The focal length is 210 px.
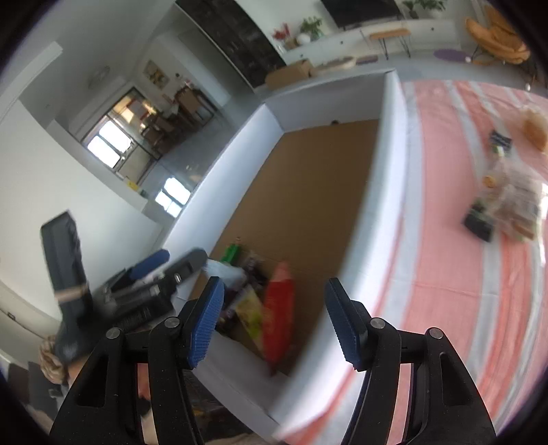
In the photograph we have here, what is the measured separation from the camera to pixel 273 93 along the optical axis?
2439 mm

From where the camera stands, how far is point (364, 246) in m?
0.14

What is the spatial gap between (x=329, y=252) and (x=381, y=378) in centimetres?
21.6

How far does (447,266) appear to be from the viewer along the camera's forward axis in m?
0.17

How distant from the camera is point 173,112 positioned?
3191 mm

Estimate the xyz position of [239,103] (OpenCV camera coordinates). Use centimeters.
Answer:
(-51.2, -204.1, 306.0)

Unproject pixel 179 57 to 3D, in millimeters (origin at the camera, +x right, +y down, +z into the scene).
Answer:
(-1659, -3086, 2666)

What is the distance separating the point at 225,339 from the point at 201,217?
8.08 inches

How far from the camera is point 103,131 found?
9.270 feet

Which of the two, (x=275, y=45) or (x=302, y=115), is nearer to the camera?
(x=302, y=115)

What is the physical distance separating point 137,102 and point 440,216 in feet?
16.44

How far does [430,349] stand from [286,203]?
0.31 m

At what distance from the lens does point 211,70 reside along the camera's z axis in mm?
3153

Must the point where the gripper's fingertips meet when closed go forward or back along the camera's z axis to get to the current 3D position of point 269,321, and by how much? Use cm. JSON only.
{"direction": "forward", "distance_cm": 9.2}

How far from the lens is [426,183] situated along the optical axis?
8.96 inches

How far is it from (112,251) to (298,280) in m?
1.62

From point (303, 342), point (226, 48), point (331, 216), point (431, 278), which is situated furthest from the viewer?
point (226, 48)

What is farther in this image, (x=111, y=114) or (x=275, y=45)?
(x=111, y=114)

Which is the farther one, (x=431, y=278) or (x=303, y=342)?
(x=303, y=342)

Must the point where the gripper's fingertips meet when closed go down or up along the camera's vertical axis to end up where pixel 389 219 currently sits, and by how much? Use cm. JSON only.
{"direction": "up", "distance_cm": 4.3}

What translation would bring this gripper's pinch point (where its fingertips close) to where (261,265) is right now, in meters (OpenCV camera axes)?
(-0.015, 0.020, 0.175)

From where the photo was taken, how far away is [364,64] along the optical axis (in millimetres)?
1657

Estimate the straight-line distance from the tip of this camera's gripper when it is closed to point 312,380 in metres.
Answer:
0.07

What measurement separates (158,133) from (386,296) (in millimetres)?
4744

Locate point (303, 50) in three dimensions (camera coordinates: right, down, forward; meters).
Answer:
(0.426, -2.298, 2.030)

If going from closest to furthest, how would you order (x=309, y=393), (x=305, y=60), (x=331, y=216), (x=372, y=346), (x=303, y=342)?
(x=372, y=346) → (x=309, y=393) → (x=303, y=342) → (x=331, y=216) → (x=305, y=60)

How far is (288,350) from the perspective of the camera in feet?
0.69
